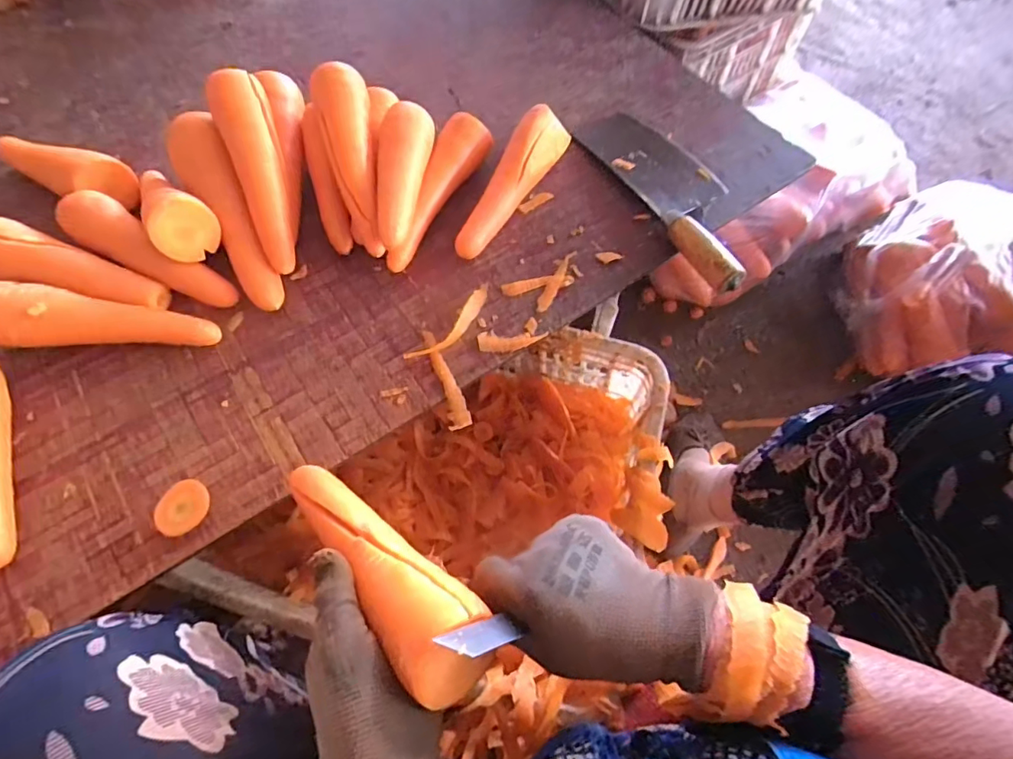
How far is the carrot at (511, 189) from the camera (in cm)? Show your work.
Edge pixels: (558, 118), (454, 246)
Physical span ≈ 17.0 cm
Span in the image = √((558 - 454)² + (246 - 118)²) = 165 px
Focal length ≈ 520 px
Depth = focal length · physical span / span in the image = 520 · 17.0 / 165 = 53.6 cm
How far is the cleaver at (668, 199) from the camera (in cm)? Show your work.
Edge pixels: (597, 119), (744, 279)
Physical span ≈ 22.8 cm
Span in the image = √((744 - 597)² + (279 - 119)²) = 217 px
Depth = focal length · physical span / span in the image = 520 · 22.8 / 217 = 54.6 cm
